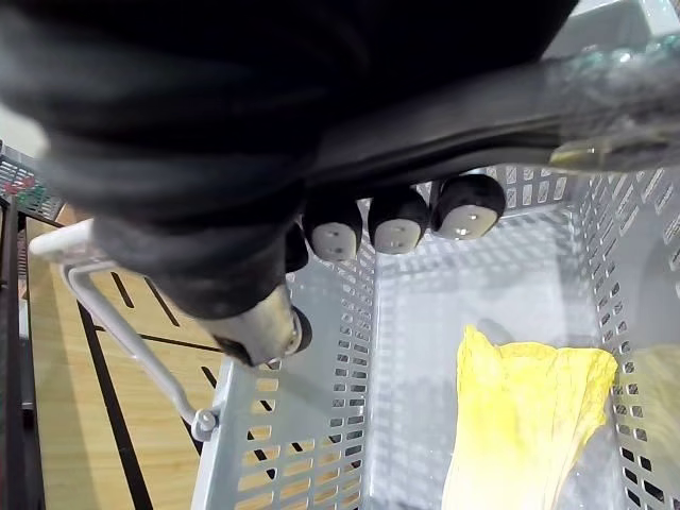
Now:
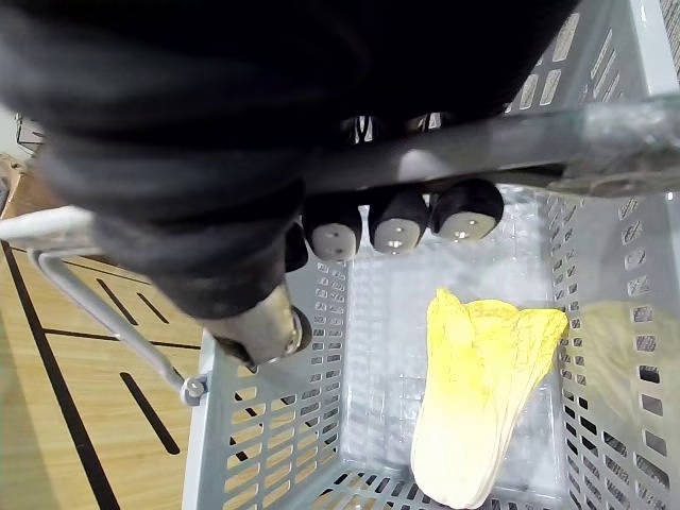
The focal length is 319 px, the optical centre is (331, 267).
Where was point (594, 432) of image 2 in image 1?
[661, 500]
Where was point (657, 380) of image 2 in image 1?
out of view
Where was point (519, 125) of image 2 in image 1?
moved
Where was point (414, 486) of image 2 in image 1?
out of view
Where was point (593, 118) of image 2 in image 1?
moved
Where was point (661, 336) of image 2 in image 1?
out of view
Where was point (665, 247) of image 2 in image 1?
out of view
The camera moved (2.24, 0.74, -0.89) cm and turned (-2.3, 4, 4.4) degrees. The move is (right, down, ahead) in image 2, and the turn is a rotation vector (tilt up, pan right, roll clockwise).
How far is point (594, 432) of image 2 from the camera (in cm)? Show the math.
Match in image 1: (661, 500)
Lens distortion: too large to triangulate
Depth ≈ 20.4 cm
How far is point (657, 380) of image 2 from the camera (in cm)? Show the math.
Match in image 1: out of view, so can't triangulate
Depth ≈ 13.2 cm
